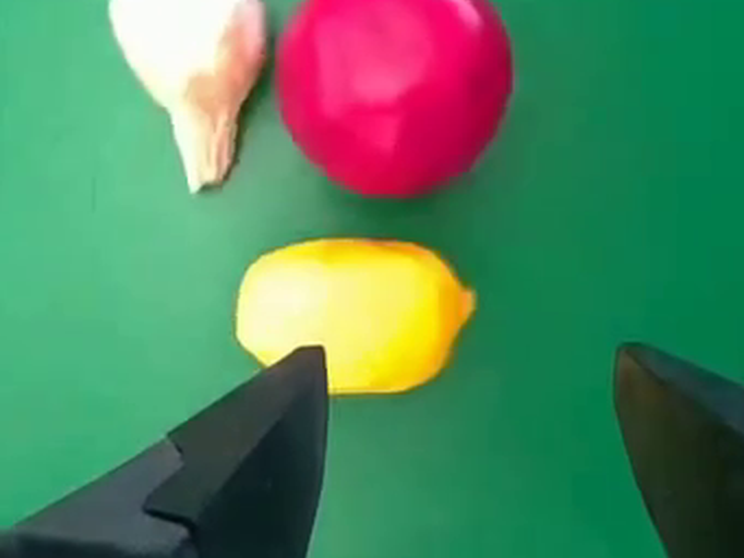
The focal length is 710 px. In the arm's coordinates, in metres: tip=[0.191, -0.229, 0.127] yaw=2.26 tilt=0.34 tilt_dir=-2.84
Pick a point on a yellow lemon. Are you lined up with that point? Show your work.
Yellow lemon: at (352, 317)
Going straight down, the gripper lands at: (396, 318)
Gap right in the image ≈ -0.012 m
Gap up in the image ≈ 0.001 m
Image right, in the arm's axes = (cos(yaw), sin(yaw)) = (cos(2.26), sin(2.26)) = (-0.636, 0.772)
Image up, in the arm's axes = (-sin(yaw), cos(yaw)) = (-0.772, -0.636)
Move = gap right × image right + gap up × image up = -0.012 × (-0.636, 0.772) + 0.001 × (-0.772, -0.636) = (0.007, -0.010) m
New position = tip + move = (0.191, -0.229) + (0.007, -0.010) = (0.198, -0.239) m
Length of the move = √(0.007² + (-0.010)²) = 0.012 m
Lined up (within 0.02 m)? 0.012 < 0.02, so yes
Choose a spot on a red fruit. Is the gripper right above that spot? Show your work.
Red fruit: at (396, 70)
Going straight down, the gripper lands at: (396, 318)
Gap right in the image ≈ -0.002 m
Gap up in the image ≈ 0.065 m
Image right, in the arm's axes = (cos(yaw), sin(yaw)) = (cos(2.26), sin(2.26)) = (-0.636, 0.772)
Image up, in the arm's axes = (-sin(yaw), cos(yaw)) = (-0.772, -0.636)
Move = gap right × image right + gap up × image up = -0.002 × (-0.636, 0.772) + 0.065 × (-0.772, -0.636) = (-0.049, -0.043) m
New position = tip + move = (0.191, -0.229) + (-0.049, -0.043) = (0.142, -0.272) m
Length of the move = √((-0.049)² + (-0.043)²) = 0.065 m
Lined up (within 0.02 m)? 0.065 ≥ 0.02, so no
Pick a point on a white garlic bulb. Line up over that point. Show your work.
White garlic bulb: at (190, 40)
Going straight down, the gripper lands at: (396, 318)
Gap right in the image ≈ -0.057 m
Gap up in the image ≈ 0.079 m
Image right, in the arm's axes = (cos(yaw), sin(yaw)) = (cos(2.26), sin(2.26)) = (-0.636, 0.772)
Image up, in the arm's axes = (-sin(yaw), cos(yaw)) = (-0.772, -0.636)
Move = gap right × image right + gap up × image up = -0.057 × (-0.636, 0.772) + 0.079 × (-0.772, -0.636) = (-0.025, -0.094) m
New position = tip + move = (0.191, -0.229) + (-0.025, -0.094) = (0.166, -0.323) m
Length of the move = √((-0.025)² + (-0.094)²) = 0.097 m
Lined up before the move (within 0.02 m)? 0.097 ≥ 0.02, so no
